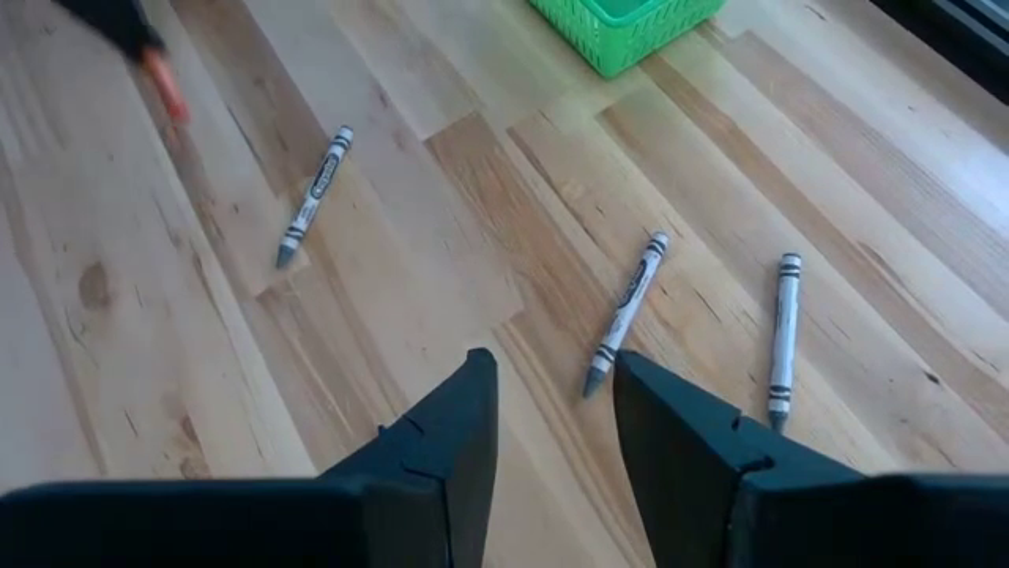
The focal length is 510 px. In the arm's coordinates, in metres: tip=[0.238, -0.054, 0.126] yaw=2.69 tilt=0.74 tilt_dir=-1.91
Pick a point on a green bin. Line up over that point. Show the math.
Green bin: pixel (615, 30)
Where the gripper would land: (568, 432)
Offset right in the image ~ 0.031 m
Offset up in the image ~ 0.186 m
Image right, in the arm's axes = (cos(yaw), sin(yaw)) = (cos(2.69), sin(2.69)) = (-0.900, 0.436)
Image up, in the arm's axes = (-sin(yaw), cos(yaw)) = (-0.436, -0.900)
Move = offset right * image right + offset up * image up = 0.031 * (-0.900, 0.436) + 0.186 * (-0.436, -0.900) = (-0.109, -0.154) m
Target = tip + move = (0.238, -0.054) + (-0.109, -0.154) = (0.129, -0.208) m
Length of the move = sqrt((-0.109)**2 + (-0.154)**2) = 0.189 m
Lined up already (within 0.02 m)? 0.189 >= 0.02, so no
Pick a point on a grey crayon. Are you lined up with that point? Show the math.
Grey crayon: pixel (341, 142)
Where the gripper would land: (568, 432)
Offset right in the image ~ -0.127 m
Offset up in the image ~ 0.163 m
Image right, in the arm's axes = (cos(yaw), sin(yaw)) = (cos(2.69), sin(2.69)) = (-0.900, 0.436)
Image up, in the arm's axes = (-sin(yaw), cos(yaw)) = (-0.436, -0.900)
Move = offset right * image right + offset up * image up = -0.127 * (-0.900, 0.436) + 0.163 * (-0.436, -0.900) = (0.043, -0.202) m
Target = tip + move = (0.238, -0.054) + (0.043, -0.202) = (0.281, -0.256) m
Length of the move = sqrt(0.043**2 + (-0.202)**2) = 0.207 m
Lined up (within 0.02 m)? 0.207 >= 0.02, so no
